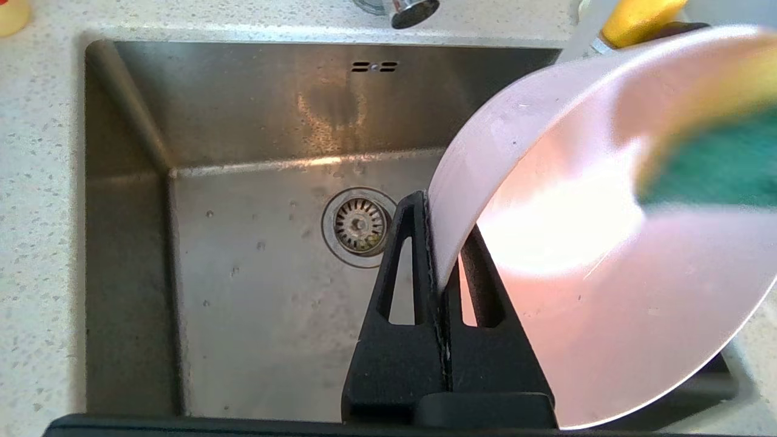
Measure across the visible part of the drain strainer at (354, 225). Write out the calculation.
Physical span ≈ 11.1 cm
Endpoints: (345, 261), (365, 188)
Span in pixels = sqrt((365 - 345)^2 + (261 - 188)^2) = 76 px
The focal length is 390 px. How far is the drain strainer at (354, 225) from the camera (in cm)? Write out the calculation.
Depth = focal length * physical span / span in pixels = 390 * 11.1 / 76 = 57.0 cm
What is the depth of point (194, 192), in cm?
49.6
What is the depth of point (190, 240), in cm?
47.8
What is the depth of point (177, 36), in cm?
31.9
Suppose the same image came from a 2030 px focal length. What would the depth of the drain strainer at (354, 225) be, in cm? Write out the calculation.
Depth = focal length * physical span / span in pixels = 2030 * 11.1 / 76 = 296.5 cm
